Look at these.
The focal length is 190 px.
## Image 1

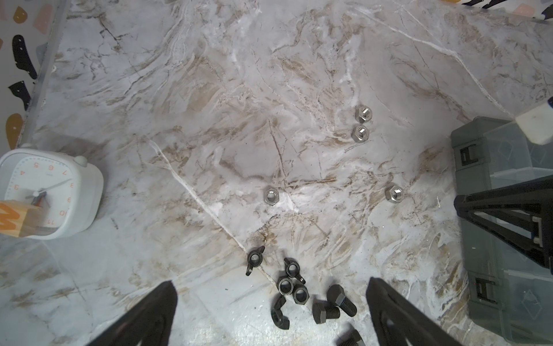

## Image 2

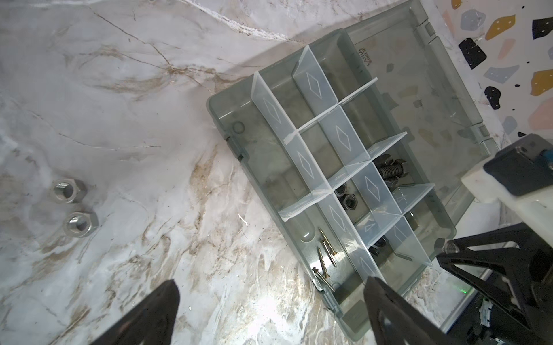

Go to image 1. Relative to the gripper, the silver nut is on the right.
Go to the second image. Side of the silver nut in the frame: left.
